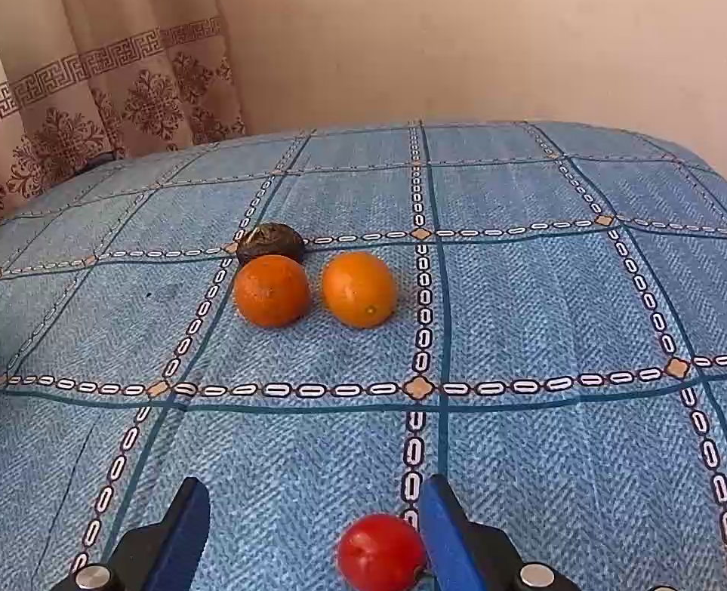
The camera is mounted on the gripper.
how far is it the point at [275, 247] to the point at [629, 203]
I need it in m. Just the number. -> 0.252
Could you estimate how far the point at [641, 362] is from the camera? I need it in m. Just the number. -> 0.190
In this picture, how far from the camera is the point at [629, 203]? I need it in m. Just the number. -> 0.297
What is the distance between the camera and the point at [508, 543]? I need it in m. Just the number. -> 0.082
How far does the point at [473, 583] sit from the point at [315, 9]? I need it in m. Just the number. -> 1.157
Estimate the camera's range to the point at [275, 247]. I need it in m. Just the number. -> 0.276
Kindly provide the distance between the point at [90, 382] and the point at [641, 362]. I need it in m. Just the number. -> 0.282
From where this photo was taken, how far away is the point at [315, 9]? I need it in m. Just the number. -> 0.955
